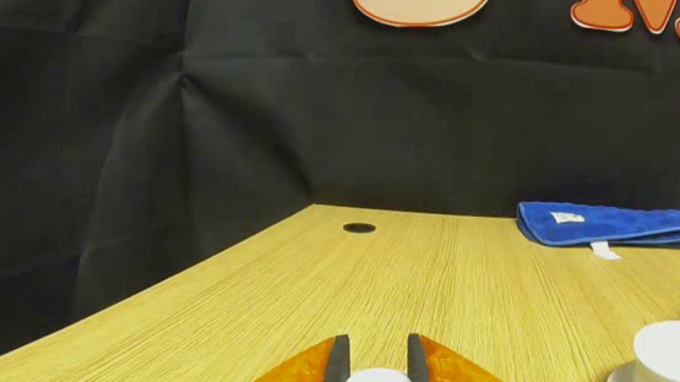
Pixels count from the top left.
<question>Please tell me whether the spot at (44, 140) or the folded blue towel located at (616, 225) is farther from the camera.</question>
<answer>The folded blue towel located at (616, 225).</answer>
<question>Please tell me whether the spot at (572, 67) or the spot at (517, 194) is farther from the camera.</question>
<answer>The spot at (517, 194).</answer>
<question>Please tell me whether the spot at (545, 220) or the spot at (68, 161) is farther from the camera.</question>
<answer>The spot at (545, 220).</answer>
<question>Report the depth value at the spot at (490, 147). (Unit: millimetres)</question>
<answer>676 mm.</answer>
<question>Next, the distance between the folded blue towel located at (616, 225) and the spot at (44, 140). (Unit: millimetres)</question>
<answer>921 mm.</answer>
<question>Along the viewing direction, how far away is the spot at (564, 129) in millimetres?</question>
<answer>621 mm.</answer>
